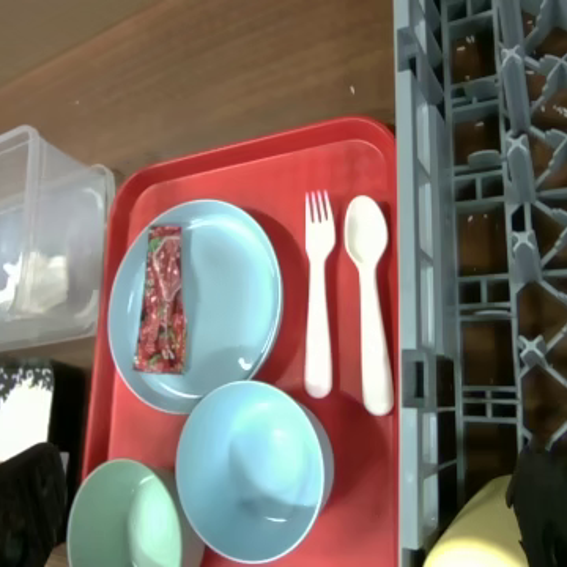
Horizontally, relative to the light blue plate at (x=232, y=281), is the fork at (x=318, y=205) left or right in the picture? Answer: right
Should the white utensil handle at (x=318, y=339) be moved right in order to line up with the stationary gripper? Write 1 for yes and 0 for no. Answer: 0
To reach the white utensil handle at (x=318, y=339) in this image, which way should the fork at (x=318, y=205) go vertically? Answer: down
